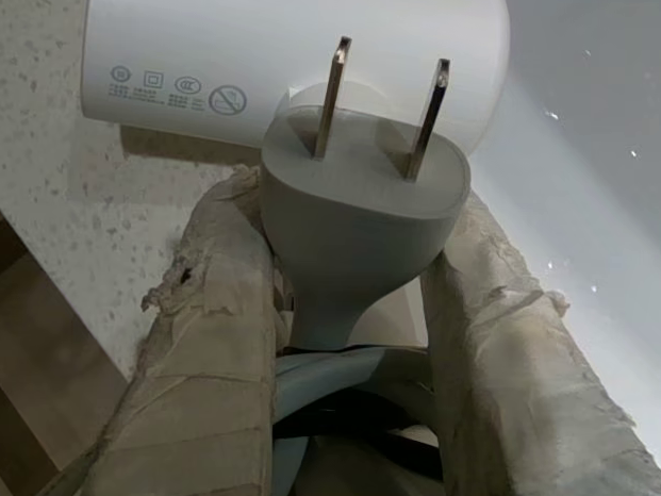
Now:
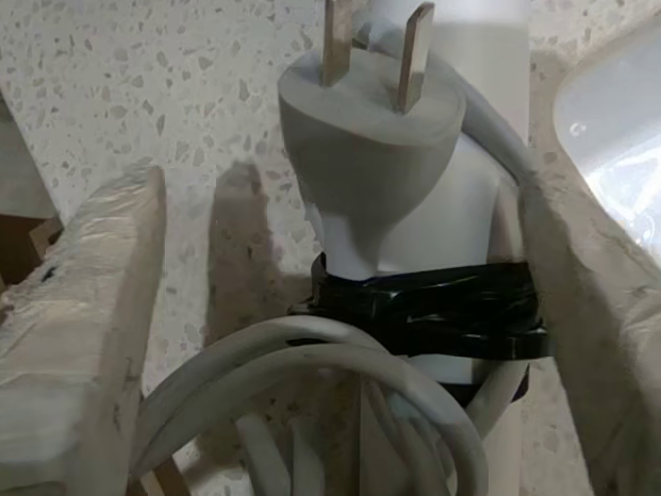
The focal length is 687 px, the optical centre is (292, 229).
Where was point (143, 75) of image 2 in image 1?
[11, 58]
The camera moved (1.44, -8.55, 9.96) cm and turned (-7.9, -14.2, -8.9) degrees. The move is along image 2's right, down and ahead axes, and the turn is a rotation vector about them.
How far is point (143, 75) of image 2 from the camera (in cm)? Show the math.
Same point in image 1: (11, 58)
Lens distortion: small
Without the rotation = (11, 58) rotated by (7.9, 14.2, 8.9) degrees = (222, -61)
Parallax in y = -61 - 75 = -136 px
Pixels from centre = -61 - 229 = -290 px
Depth = (focal length · move down - pixels from centre · move ahead) / parallax = (687 · (-8.55) - (-290) · 9.96) / (-136) = (-5873.85 - (-2888.4)) / (-136) = -2985.45 / (-136) = 22.0 cm
